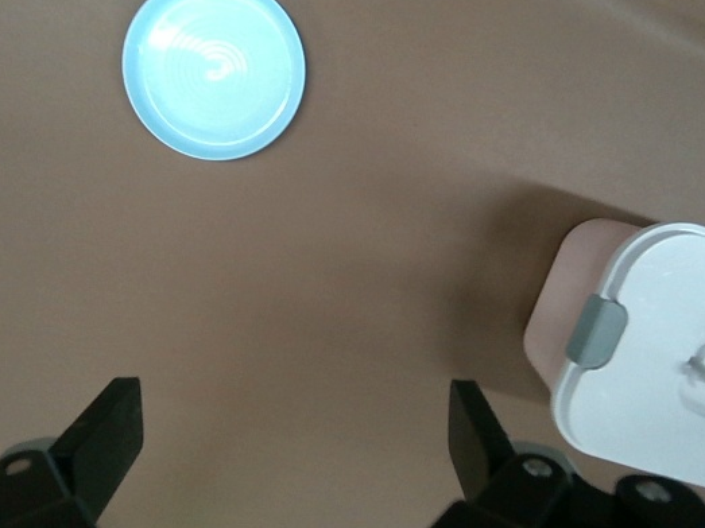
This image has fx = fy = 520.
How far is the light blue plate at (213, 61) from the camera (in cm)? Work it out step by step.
Actual size ≈ 18.4 cm
Edge pixels: (123, 67), (303, 67)
Size in the image = 303 - 123 = 180 px
Distance from the camera = focal length · actual size / size in the image = 520 · 18.4 / 180 = 53.2 cm
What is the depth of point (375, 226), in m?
0.593
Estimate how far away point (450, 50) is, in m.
0.560
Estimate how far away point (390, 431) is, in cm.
64.4
